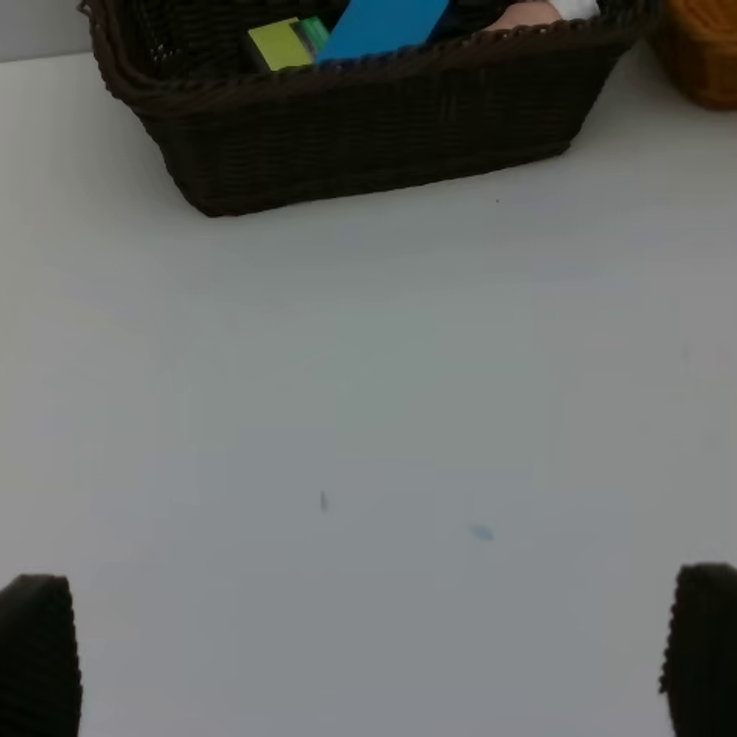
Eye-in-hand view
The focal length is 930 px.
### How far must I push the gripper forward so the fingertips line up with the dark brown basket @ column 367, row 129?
Approx. 15.7 in.

